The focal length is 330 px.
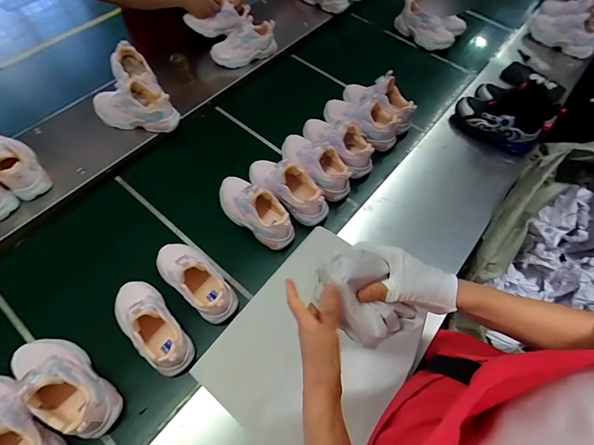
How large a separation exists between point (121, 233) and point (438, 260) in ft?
2.342

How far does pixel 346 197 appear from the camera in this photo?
75.6 centimetres

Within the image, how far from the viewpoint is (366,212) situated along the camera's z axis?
0.719 metres

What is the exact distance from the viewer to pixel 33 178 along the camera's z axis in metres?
0.677

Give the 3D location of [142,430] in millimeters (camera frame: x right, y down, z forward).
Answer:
(-249, 335, 535)

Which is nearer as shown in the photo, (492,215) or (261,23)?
(492,215)

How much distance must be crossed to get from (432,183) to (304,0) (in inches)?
30.26

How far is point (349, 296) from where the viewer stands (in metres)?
0.349

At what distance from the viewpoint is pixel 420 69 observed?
1.063 meters

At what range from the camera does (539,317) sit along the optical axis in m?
0.377

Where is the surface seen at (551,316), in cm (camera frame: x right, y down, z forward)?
(29.6, 10.9, 37.8)

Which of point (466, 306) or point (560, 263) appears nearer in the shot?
point (466, 306)

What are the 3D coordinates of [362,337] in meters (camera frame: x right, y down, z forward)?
(0.072, 0.126, 0.359)

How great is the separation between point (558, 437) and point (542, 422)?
0.50 inches

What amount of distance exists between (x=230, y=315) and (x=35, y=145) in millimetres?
2276

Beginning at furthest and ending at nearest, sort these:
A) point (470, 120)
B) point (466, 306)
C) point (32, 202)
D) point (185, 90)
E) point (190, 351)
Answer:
point (185, 90) > point (470, 120) > point (32, 202) > point (190, 351) > point (466, 306)

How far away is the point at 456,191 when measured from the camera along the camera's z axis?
0.754 metres

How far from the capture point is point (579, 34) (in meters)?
0.923

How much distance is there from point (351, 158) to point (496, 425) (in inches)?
23.21

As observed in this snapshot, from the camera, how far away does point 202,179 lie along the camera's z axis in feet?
2.982

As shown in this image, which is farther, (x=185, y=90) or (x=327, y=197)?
(x=185, y=90)

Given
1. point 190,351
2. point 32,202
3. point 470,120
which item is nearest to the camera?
point 190,351

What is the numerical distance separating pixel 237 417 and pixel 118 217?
53.4cm
